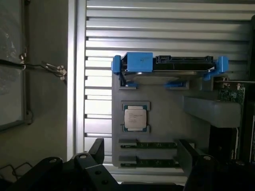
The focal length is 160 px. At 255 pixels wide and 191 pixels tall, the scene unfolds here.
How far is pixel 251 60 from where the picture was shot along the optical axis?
0.976 feet

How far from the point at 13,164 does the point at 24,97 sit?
562 mm

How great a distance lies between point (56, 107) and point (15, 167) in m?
0.587

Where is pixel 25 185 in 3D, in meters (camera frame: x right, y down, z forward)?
(-0.046, 0.040, 0.070)

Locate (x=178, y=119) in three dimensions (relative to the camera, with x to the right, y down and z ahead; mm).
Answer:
(105, 46, 316)

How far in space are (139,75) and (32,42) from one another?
123.8cm

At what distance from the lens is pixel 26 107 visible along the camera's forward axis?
1.151m

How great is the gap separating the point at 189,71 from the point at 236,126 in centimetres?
8.4

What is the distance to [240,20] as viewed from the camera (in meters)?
0.311

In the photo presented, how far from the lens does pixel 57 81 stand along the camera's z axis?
115.3cm

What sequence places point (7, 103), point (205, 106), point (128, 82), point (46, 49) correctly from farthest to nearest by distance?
point (46, 49) → point (7, 103) → point (128, 82) → point (205, 106)

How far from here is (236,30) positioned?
31.2 centimetres

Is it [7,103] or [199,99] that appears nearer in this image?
[199,99]

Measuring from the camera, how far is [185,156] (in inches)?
4.65

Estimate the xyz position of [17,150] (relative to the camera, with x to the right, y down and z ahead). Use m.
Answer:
(-0.847, 0.410, 1.199)

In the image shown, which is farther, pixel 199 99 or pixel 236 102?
pixel 199 99

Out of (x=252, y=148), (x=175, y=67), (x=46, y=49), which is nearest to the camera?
(x=175, y=67)

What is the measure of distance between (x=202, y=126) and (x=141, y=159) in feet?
0.459

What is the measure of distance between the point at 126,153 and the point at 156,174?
77 millimetres

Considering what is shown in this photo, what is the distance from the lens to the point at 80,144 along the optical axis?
32.9 cm

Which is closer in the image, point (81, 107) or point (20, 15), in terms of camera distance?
point (81, 107)

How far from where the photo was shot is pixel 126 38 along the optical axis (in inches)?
12.55

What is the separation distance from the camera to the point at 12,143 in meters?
1.196
